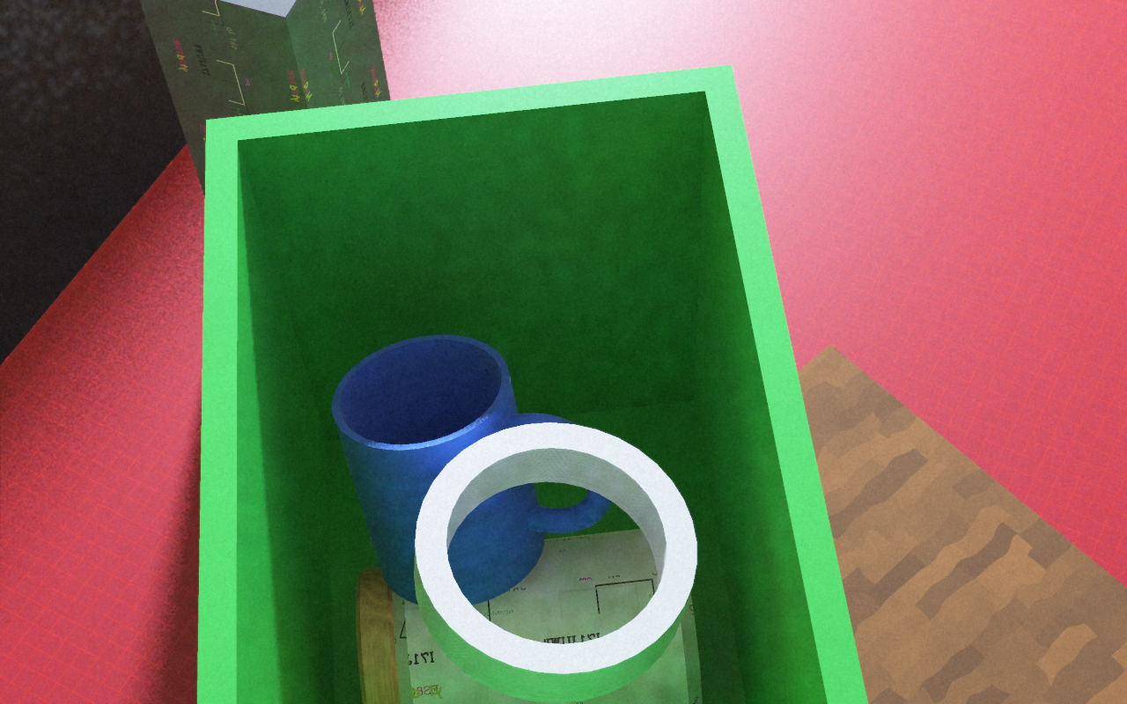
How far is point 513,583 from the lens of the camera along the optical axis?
2.250ft

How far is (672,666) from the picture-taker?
0.682 m

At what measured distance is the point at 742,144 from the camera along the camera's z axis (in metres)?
0.646

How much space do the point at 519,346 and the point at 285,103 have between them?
14.8cm

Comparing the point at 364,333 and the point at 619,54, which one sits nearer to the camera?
the point at 364,333

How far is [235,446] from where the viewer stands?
1.911ft

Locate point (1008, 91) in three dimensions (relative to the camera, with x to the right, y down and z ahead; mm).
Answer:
(240, -141, 947)

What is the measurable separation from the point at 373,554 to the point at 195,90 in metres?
0.224

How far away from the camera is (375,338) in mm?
772

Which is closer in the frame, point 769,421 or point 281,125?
point 769,421

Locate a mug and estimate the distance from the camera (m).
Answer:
(400, 476), 0.642 m

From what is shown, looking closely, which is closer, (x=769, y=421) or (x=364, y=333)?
(x=769, y=421)

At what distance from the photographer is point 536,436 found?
0.628m

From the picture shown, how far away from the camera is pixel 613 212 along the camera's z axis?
2.351 feet

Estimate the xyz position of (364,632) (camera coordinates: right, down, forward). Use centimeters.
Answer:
(-7.8, 11.0, 68.8)

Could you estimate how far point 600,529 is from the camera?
805 mm

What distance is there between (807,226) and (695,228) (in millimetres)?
185
